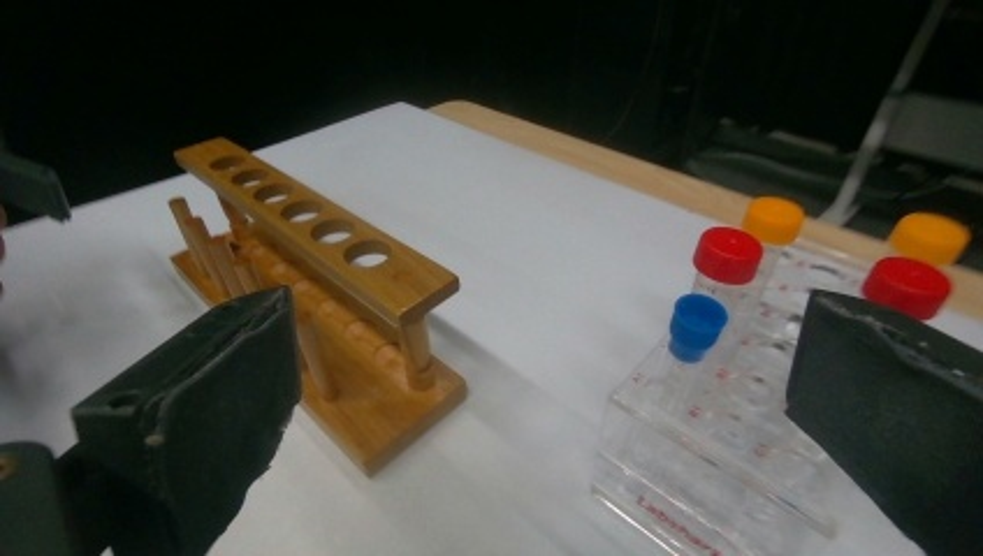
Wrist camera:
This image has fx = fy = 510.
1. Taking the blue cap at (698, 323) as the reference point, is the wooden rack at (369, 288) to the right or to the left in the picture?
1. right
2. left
2. left
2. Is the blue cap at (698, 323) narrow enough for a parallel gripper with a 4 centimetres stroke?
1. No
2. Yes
2. Yes
